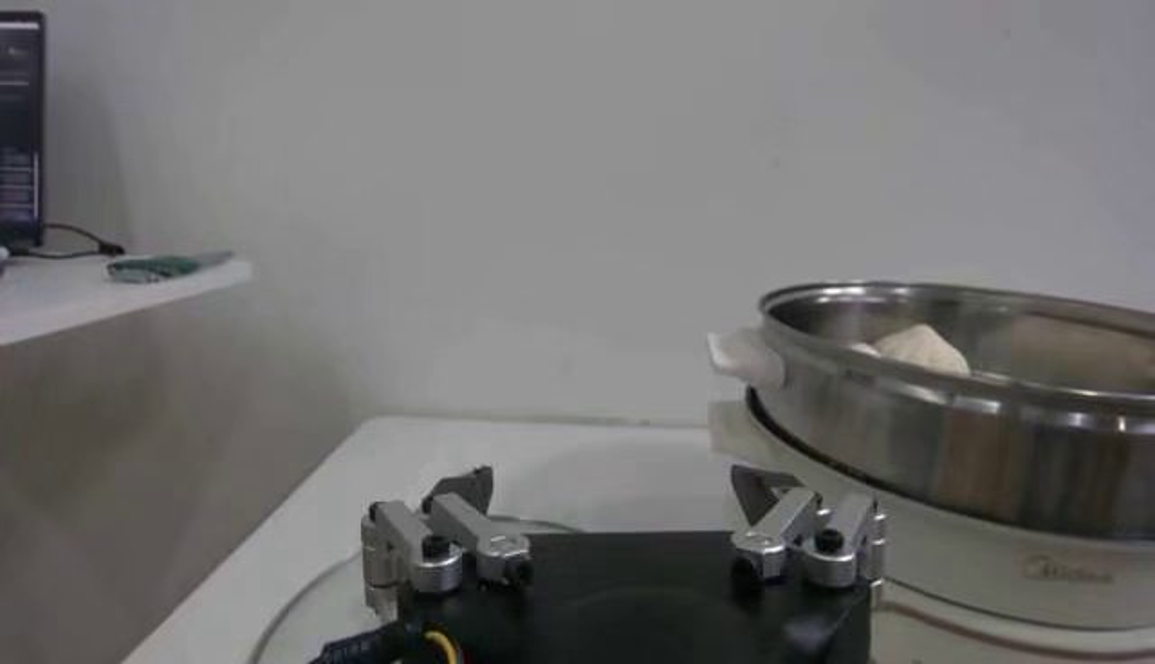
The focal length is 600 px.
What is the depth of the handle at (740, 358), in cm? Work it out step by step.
True size ~ 4.4 cm
Opposite edges: (711, 358), (780, 358)
Size in the image = 780 - 711 = 69 px
Distance = focal length * true size / size in the image = 600 * 4.4 / 69 = 38.3 cm
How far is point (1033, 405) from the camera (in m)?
0.273
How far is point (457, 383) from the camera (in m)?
0.766
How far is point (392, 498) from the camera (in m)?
0.580
